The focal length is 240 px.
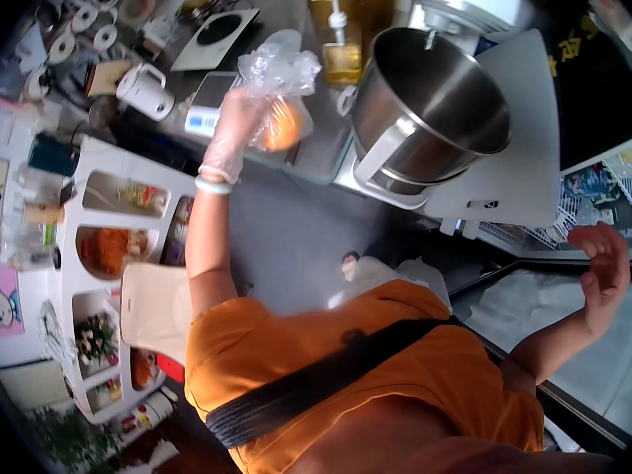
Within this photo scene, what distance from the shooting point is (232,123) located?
281 mm

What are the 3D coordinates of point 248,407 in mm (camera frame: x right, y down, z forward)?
(-53, 130, 146)

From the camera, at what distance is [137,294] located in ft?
3.29

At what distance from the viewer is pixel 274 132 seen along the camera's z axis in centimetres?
33.7

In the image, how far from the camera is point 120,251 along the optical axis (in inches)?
38.92

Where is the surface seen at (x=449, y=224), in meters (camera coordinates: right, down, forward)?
(0.338, -0.029, 0.551)

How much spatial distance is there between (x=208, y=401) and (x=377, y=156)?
29.9 centimetres

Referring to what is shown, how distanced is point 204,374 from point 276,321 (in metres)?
0.09

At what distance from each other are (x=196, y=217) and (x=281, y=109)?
20.1cm

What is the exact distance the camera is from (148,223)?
1.20 m

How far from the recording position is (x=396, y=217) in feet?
4.45

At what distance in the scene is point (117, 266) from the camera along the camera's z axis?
97.8 cm

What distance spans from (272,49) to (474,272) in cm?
156.6

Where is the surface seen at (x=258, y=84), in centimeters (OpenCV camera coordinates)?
(-6.9, -17.8, 23.9)

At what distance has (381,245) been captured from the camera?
1454 mm

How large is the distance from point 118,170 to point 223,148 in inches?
32.08

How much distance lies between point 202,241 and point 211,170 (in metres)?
0.11

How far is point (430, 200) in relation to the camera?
1.816 ft
